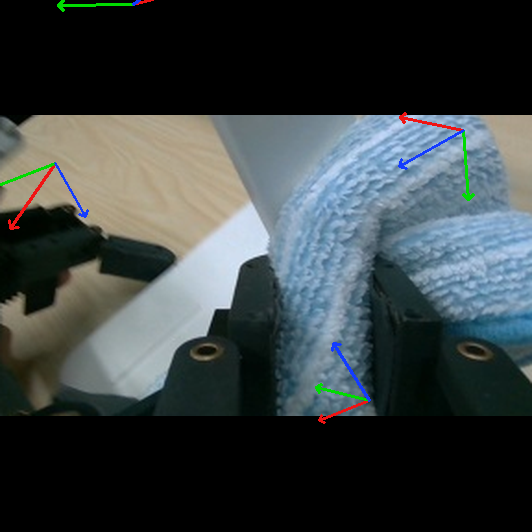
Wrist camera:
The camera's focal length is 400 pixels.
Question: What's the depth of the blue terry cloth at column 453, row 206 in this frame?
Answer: Approximately 9.5 centimetres.

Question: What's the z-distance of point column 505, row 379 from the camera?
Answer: Looks like 6.0 centimetres.

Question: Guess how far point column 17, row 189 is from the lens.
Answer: Estimated at 37.4 centimetres.

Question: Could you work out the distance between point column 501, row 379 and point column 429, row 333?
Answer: roughly 1.3 centimetres

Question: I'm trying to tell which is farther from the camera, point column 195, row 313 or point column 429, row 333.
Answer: Point column 195, row 313 lies farther out.

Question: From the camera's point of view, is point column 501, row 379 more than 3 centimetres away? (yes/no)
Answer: yes

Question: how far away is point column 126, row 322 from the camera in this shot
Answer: Estimated at 22.2 centimetres.

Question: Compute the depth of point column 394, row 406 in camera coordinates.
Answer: The depth is 7.5 centimetres.

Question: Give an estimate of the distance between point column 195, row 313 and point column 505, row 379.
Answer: Around 16.5 centimetres, point to point.

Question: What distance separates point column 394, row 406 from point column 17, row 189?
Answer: Close to 40.3 centimetres.

